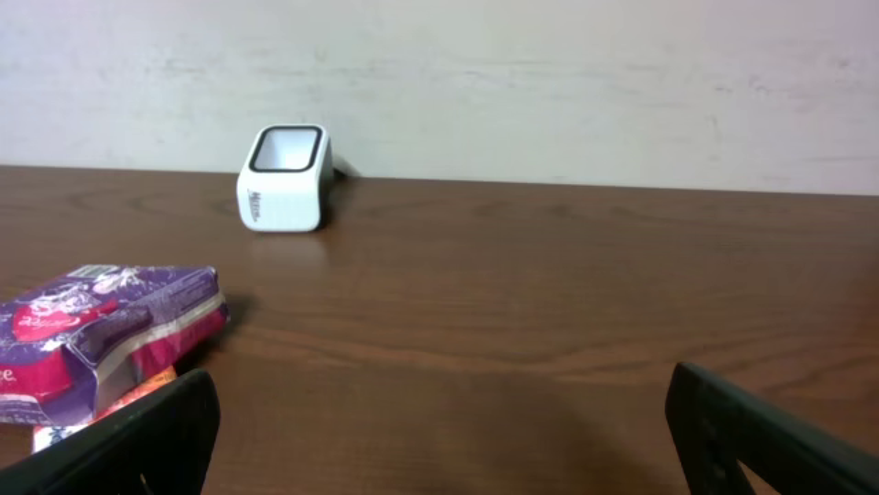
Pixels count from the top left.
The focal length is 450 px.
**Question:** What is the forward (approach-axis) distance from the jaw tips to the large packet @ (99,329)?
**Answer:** 5.3 in.

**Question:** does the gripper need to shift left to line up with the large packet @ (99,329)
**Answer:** Yes.

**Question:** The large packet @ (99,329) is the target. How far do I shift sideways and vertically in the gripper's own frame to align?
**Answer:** 7.5 in left, 3.0 in down.

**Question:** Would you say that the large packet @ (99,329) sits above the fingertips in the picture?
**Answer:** Yes.

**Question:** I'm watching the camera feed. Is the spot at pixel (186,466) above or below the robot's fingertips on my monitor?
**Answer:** Below.

